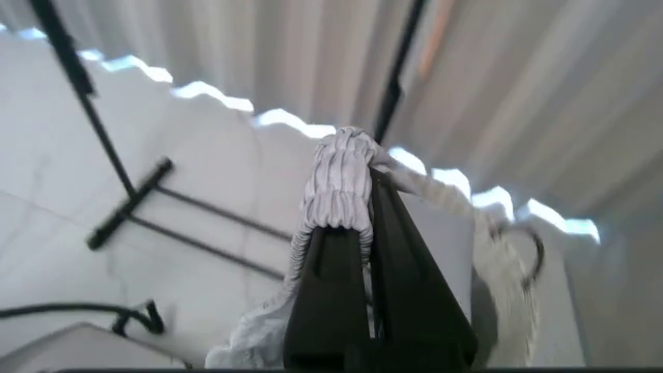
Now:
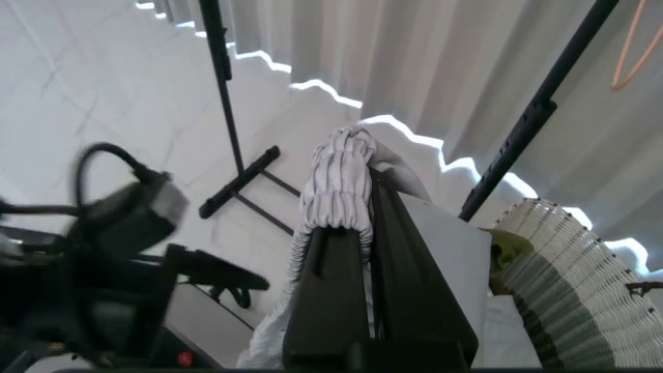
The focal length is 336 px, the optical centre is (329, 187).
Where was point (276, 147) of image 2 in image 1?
[166, 158]
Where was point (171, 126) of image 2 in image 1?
[34, 154]
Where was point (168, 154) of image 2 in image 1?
[36, 189]
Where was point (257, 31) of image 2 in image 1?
[123, 35]
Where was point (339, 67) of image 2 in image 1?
[220, 67]
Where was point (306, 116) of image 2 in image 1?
[195, 122]
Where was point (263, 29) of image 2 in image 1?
[130, 33]
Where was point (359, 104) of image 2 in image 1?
[248, 102]
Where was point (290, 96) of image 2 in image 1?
[174, 103]
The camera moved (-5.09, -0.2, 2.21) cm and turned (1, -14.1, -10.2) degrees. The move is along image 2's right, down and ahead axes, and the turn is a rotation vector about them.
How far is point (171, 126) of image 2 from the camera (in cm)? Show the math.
Same point in image 1: (34, 154)
Lens distortion: too large to triangulate
Depth by eye ≈ 141.1 cm
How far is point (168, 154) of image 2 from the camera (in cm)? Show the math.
Same point in image 1: (36, 189)
Lens distortion: small
With the camera's turn undone = (36, 189) rotated by (-1, 14.1, 10.2) degrees = (161, 157)
Parallax in x = 161 − 168 = -7 px, too small to triangulate
Depth by eye ≈ 132.1 cm
